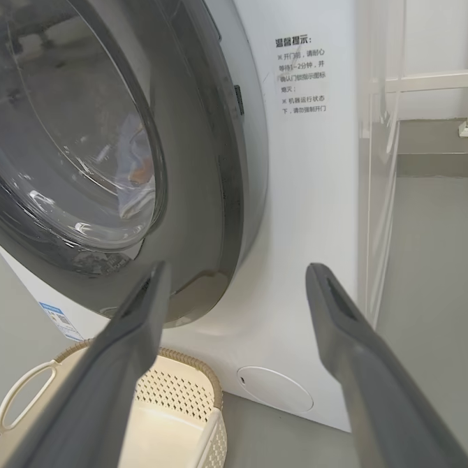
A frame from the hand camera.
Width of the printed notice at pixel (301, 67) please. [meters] About 0.030 metres
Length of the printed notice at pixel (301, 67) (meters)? About 0.047 metres
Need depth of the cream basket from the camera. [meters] About 0.495 metres
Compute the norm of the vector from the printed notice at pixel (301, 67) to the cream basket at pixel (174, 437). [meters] About 0.522 metres
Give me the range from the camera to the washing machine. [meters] About 0.188 metres
